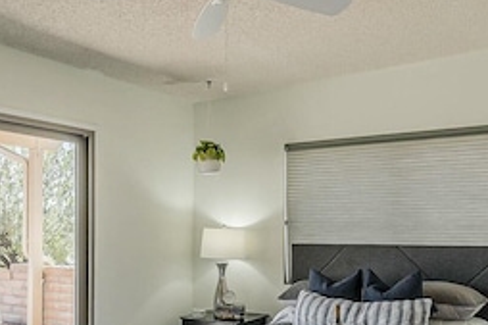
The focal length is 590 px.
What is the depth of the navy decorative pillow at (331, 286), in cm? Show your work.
Endpoints: (307, 283), (362, 285)
Physical span ~ 39.3 cm
Span in the image = sqrt((362 - 307)**2 + (285 - 283)**2) = 55 px
Depth = focal length * physical span / span in the image = 590 * 39.3 / 55 = 421.6 cm
